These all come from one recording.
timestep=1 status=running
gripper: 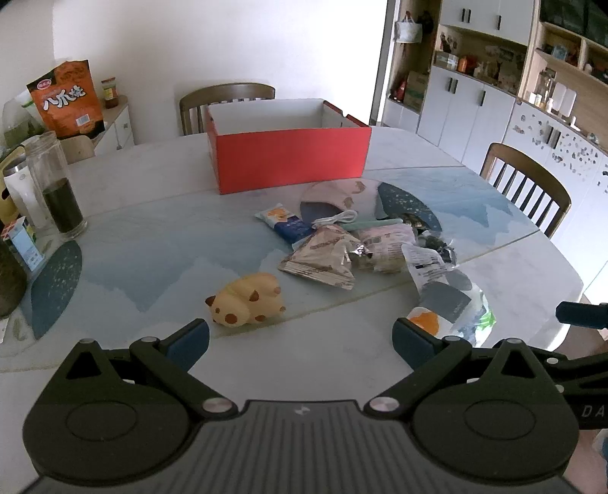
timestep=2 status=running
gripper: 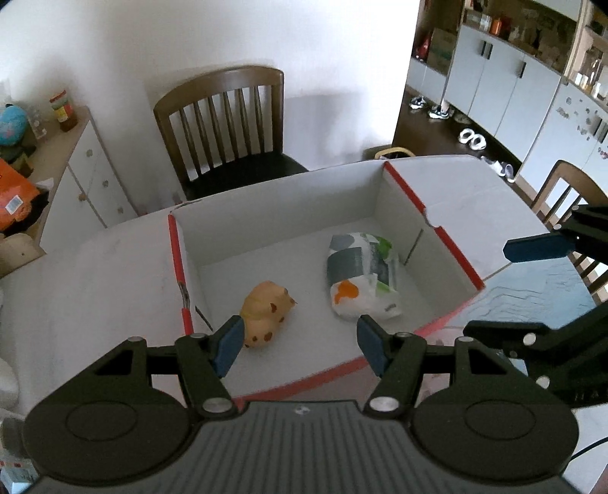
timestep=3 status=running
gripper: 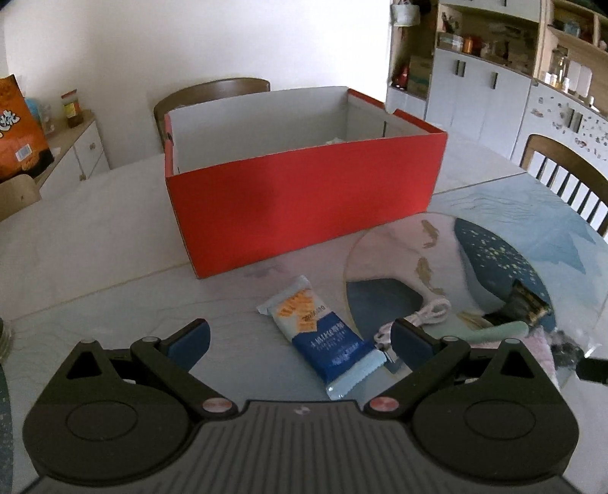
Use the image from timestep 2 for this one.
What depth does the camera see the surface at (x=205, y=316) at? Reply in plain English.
Looking through the camera, the surface at (x=205, y=316) is about 0.299 metres away.
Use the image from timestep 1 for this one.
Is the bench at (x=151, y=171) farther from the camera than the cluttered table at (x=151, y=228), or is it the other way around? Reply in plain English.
Of the bench at (x=151, y=171) and the cluttered table at (x=151, y=228), the one with the larger depth is the bench.
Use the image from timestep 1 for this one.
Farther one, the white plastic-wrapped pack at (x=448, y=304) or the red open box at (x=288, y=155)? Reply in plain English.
Measured from the camera, the farther of the white plastic-wrapped pack at (x=448, y=304) and the red open box at (x=288, y=155) is the red open box.
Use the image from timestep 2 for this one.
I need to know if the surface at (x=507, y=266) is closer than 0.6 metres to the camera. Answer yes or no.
yes
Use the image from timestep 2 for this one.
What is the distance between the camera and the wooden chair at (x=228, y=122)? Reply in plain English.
The z-distance from the camera to the wooden chair at (x=228, y=122) is 0.923 metres.
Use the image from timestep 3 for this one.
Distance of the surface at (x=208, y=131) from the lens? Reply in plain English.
The surface at (x=208, y=131) has a depth from the camera of 0.352 metres.
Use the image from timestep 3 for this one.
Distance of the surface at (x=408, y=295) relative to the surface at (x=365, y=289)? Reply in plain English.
A string stretched from the surface at (x=365, y=289) to the surface at (x=408, y=295) would measure 0.040 metres.
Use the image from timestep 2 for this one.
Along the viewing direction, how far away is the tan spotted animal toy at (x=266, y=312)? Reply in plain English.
The tan spotted animal toy at (x=266, y=312) lies at roughly 0.294 metres from the camera.
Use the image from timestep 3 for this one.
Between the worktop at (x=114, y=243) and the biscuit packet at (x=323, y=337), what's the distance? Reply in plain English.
Going straight from the worktop at (x=114, y=243) to the biscuit packet at (x=323, y=337) covers 0.268 metres.
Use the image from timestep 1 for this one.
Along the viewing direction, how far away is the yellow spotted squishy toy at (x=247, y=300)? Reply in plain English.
Relative to the camera, the yellow spotted squishy toy at (x=247, y=300) sits at a depth of 0.268 metres.
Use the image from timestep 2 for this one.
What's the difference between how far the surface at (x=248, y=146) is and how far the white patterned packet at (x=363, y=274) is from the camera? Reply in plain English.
Relative to the camera, the surface at (x=248, y=146) is deeper than the white patterned packet at (x=363, y=274) by 0.713 metres.
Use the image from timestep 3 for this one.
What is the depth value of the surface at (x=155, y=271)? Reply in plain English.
The surface at (x=155, y=271) lies at roughly 0.260 metres from the camera.
